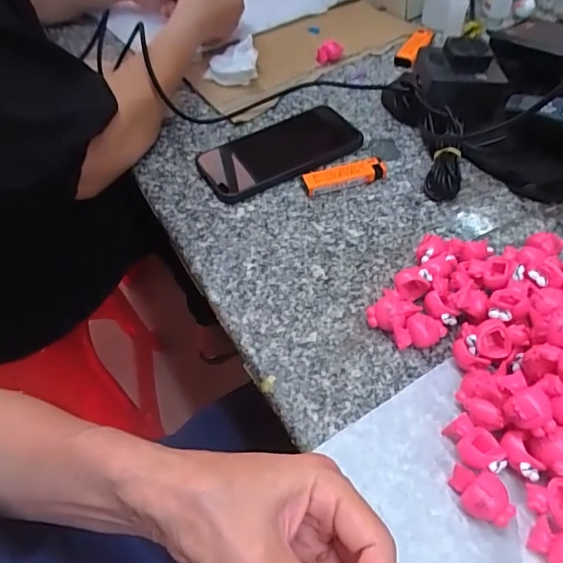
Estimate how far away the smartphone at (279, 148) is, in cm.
50.8
